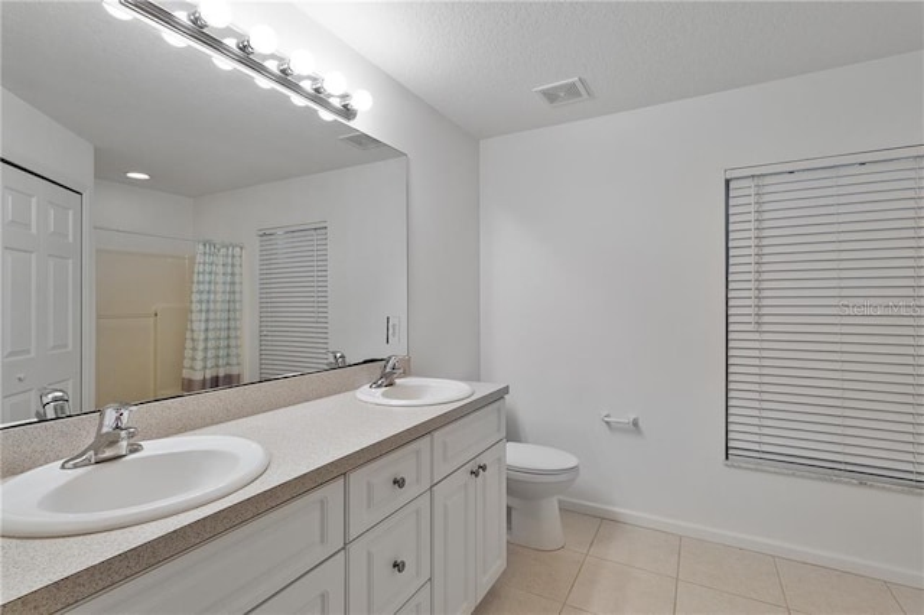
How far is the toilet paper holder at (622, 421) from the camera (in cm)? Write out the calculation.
Edges: (600, 419), (639, 422)
Actual span ≈ 21.9 cm
Span in pixels = √((639 − 600)² + (422 − 419)²) = 39 px
Focal length ≈ 450 px
Depth = focal length × actual span ÷ span in pixels = 450 × 21.9 ÷ 39 = 252.7 cm
